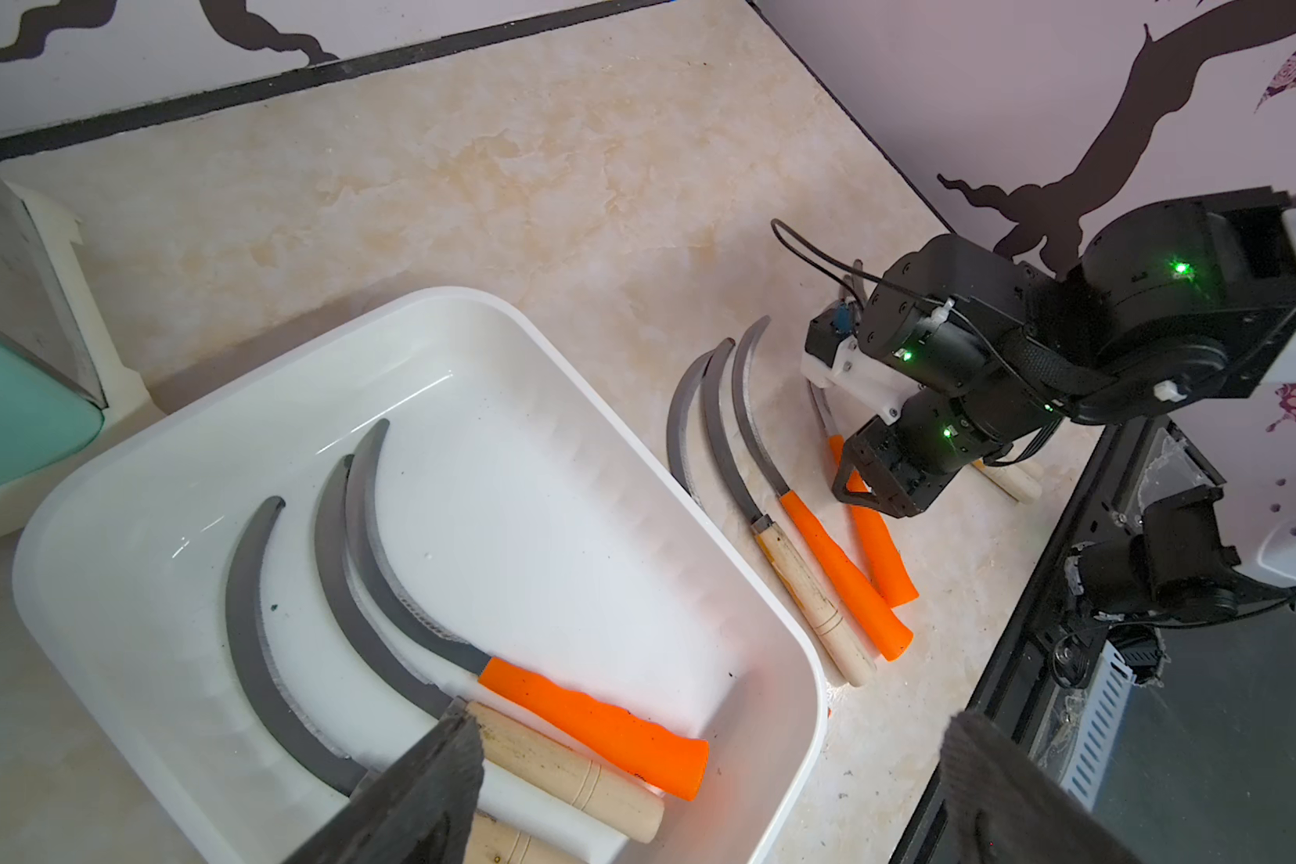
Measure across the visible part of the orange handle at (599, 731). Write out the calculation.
True size ≈ 14.3 cm
Edge pixels: (481, 684), (704, 773)
Size in pixels = sqrt((704 - 481)^2 + (773 - 684)^2) = 240 px
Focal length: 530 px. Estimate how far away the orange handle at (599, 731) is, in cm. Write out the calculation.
Distance = focal length * true size / size in pixels = 530 * 14.3 / 240 = 31.6 cm
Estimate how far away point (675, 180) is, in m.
0.524
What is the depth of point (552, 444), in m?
0.372
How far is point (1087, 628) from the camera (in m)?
0.490
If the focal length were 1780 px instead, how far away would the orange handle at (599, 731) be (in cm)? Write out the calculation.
Distance = focal length * true size / size in pixels = 1780 * 14.3 / 240 = 106.1 cm
